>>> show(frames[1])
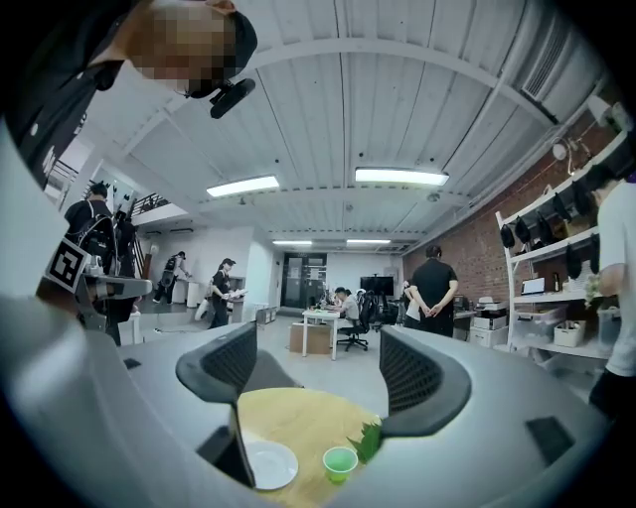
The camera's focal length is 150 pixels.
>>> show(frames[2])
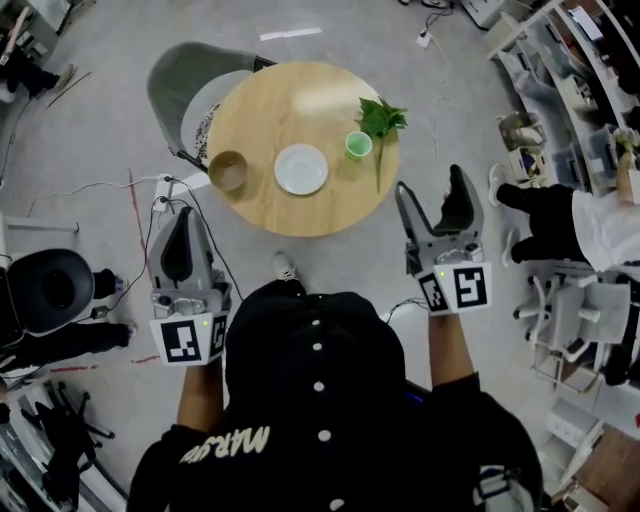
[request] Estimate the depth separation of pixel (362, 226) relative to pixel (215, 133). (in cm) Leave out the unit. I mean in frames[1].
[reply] 262
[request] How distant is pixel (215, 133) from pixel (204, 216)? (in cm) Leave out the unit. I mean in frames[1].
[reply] 265
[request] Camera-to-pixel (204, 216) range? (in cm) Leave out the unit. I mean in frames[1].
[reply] 337
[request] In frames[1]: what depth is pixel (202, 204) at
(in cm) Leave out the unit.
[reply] 299
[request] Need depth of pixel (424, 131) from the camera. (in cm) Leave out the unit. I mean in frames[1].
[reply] 122
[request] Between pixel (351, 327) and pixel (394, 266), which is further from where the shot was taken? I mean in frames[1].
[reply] pixel (394, 266)
